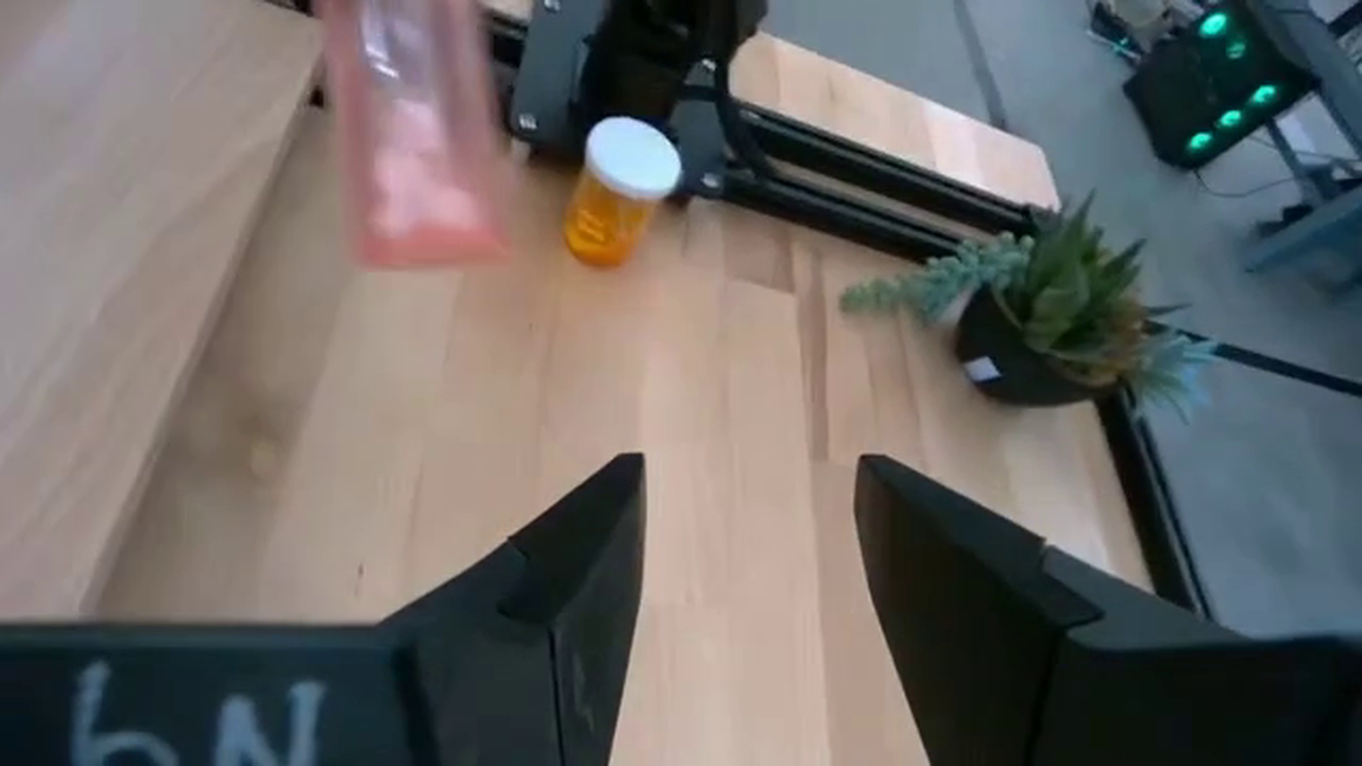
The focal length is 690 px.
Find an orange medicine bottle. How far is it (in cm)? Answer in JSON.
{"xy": [630, 171], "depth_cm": 31.9}
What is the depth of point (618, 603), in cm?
8.6
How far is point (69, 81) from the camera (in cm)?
25.9
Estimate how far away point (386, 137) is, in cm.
10.1
